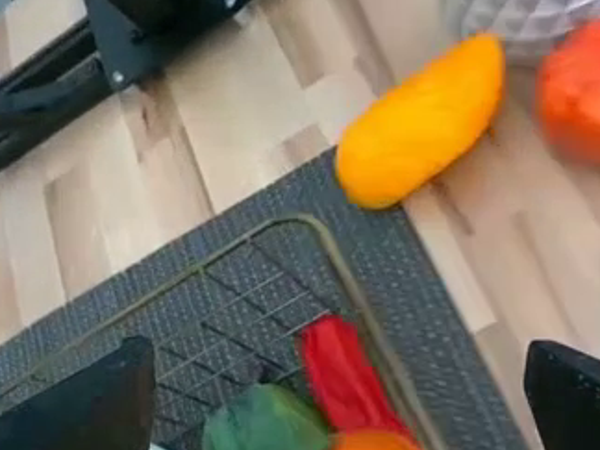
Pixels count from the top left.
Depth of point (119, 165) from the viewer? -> 0.478 metres
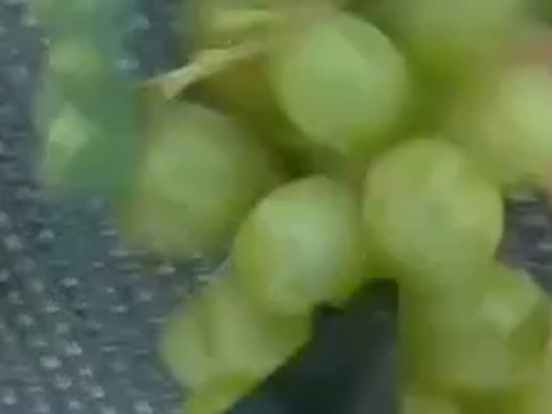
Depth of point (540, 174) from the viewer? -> 0.106 metres
